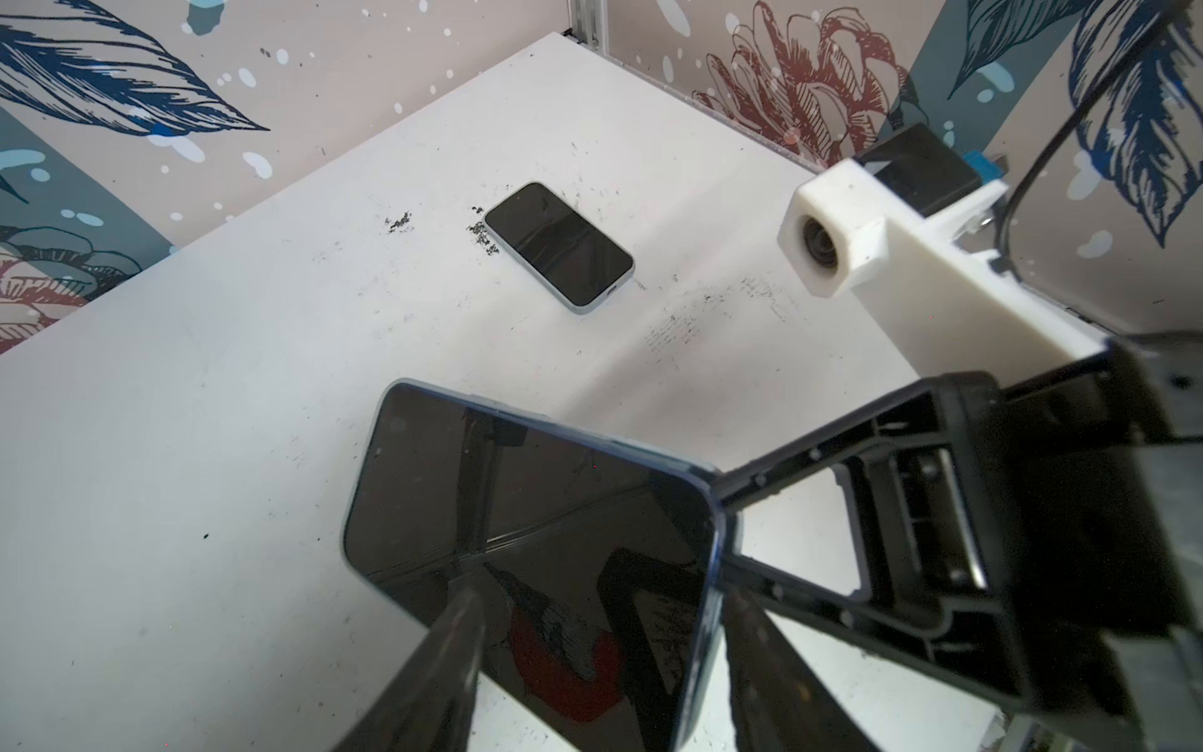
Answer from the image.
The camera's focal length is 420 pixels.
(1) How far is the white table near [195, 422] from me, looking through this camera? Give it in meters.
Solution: 0.340 meters.
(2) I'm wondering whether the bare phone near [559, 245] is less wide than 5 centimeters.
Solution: No.
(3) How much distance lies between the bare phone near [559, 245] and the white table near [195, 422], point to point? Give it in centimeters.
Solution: 32.8 centimeters.
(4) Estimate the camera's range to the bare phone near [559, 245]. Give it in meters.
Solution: 0.392 meters.
